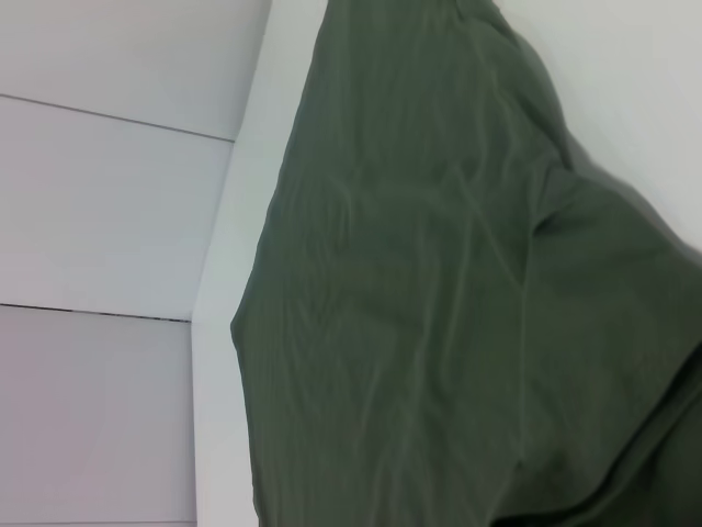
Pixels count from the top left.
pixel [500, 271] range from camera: 30.5 cm
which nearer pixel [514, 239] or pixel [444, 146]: pixel [514, 239]
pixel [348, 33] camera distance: 57.0 cm
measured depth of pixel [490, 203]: 31.3 cm
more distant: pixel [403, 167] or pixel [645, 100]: pixel [403, 167]
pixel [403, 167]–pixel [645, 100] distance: 19.7 cm
